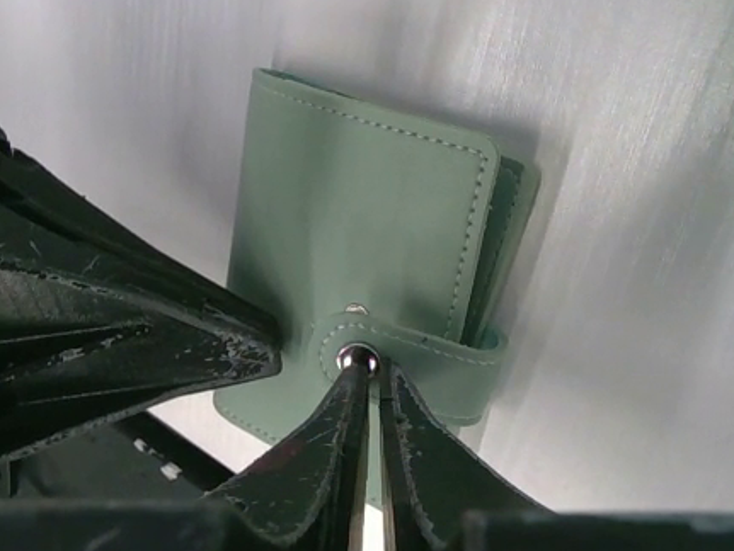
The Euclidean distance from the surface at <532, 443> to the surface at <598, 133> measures 3.0 inches.
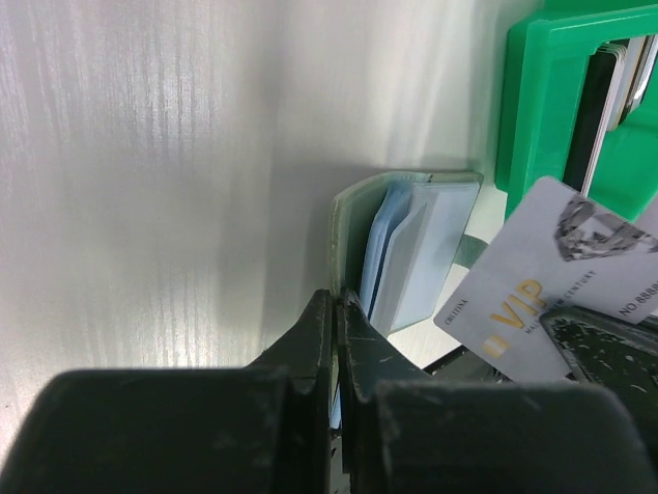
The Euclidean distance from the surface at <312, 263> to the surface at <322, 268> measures 0.3 inches.
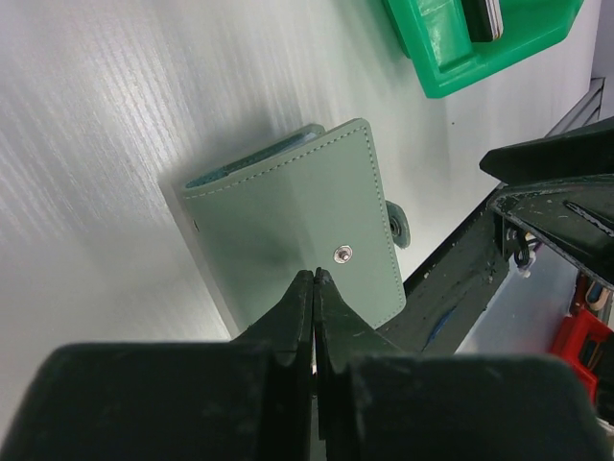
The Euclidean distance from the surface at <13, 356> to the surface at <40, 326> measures 0.4 inches.
